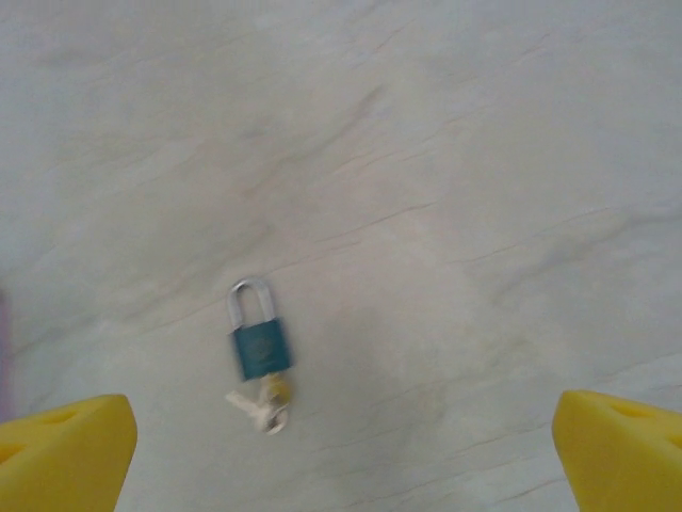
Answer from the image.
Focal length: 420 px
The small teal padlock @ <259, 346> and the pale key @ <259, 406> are 1.2 inches apart.
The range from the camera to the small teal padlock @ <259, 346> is 7.9 inches.
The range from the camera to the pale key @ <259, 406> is 7.9 inches.
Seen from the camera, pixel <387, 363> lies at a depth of 8.0 inches.
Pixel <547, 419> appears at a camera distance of 7.7 inches.
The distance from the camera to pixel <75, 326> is 8.3 inches.
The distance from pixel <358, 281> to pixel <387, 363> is 1.7 inches.
